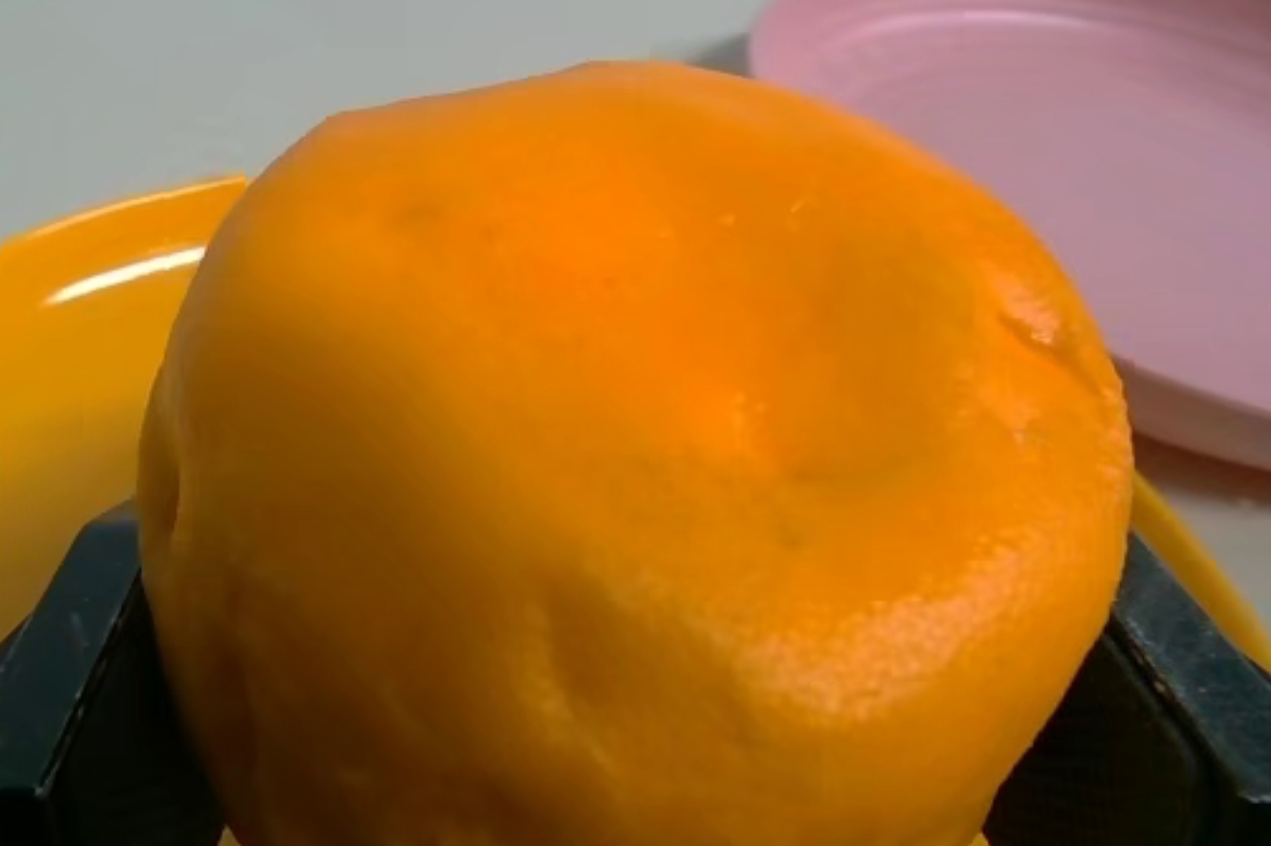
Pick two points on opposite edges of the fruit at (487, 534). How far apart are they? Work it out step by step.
Physical size ≈ 6.3 cm
Edge pixels: (142, 534), (1125, 534)
Size in pixels = 1125 − 142 = 983 px
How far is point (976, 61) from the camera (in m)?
0.270
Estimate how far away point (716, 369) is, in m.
0.060
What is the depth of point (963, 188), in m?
0.071
